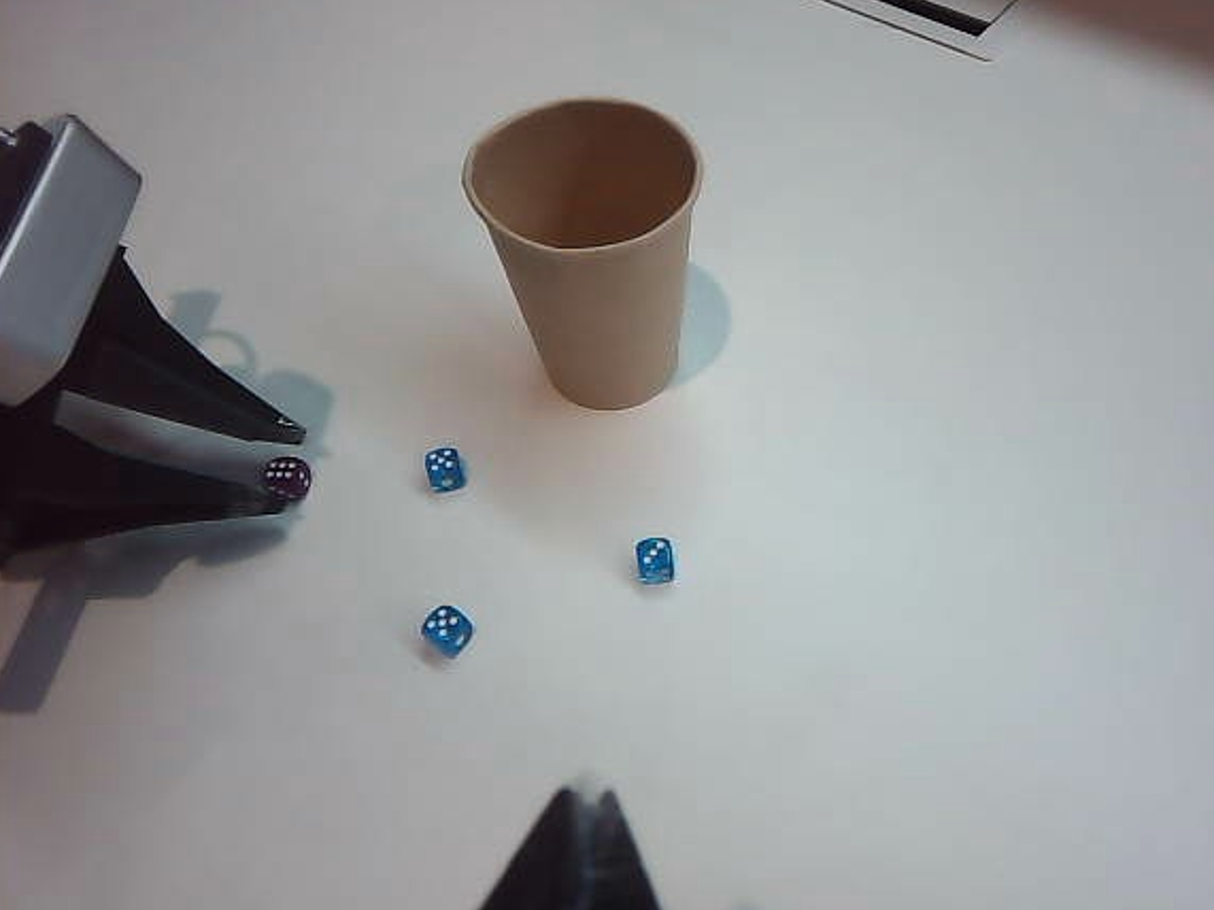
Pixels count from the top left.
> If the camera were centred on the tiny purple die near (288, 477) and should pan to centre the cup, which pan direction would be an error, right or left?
Left.
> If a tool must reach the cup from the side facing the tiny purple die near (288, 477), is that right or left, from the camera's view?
Left.
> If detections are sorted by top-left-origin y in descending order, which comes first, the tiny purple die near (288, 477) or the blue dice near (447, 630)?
The blue dice.
